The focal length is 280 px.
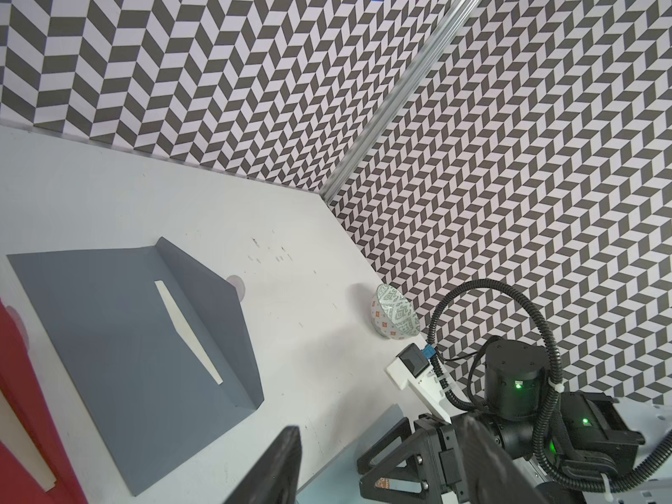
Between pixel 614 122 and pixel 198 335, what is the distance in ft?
2.52

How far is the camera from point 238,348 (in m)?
0.32

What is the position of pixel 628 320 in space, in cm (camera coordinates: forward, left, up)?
(48.5, -57.8, -12.4)

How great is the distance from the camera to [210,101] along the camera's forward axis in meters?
0.49

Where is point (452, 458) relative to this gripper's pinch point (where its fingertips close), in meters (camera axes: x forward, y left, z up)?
(0.158, -0.100, -0.130)

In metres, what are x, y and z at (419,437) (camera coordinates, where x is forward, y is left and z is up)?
(0.255, -0.081, -0.168)

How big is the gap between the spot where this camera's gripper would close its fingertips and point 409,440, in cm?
21.4

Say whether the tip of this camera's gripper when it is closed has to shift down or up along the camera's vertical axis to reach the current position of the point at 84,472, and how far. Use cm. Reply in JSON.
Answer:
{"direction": "down", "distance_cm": 9.2}

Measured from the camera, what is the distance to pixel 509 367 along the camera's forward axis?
0.25 m

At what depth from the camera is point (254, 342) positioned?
37.0 centimetres

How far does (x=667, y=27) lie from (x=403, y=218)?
56.4 centimetres

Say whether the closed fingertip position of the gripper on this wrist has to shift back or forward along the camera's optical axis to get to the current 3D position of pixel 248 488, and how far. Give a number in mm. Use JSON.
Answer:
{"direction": "back", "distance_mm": 28}

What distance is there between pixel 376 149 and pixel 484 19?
340mm

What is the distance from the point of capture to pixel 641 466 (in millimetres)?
212

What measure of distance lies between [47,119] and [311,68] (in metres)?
0.38

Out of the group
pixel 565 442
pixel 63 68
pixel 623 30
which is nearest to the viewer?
pixel 565 442

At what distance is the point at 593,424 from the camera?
0.778ft

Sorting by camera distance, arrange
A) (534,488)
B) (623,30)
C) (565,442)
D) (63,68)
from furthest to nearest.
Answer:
(623,30), (63,68), (565,442), (534,488)

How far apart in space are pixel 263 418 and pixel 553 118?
2.342ft

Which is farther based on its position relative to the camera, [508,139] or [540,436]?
[508,139]

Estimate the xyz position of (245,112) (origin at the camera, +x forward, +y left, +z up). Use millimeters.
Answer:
(535, 153, 227)

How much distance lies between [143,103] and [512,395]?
1.882 feet

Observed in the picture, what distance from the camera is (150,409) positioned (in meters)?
0.26

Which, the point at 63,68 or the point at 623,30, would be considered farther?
the point at 623,30

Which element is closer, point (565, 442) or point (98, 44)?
point (565, 442)

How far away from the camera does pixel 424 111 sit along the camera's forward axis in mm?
690

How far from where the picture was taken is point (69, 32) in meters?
0.35
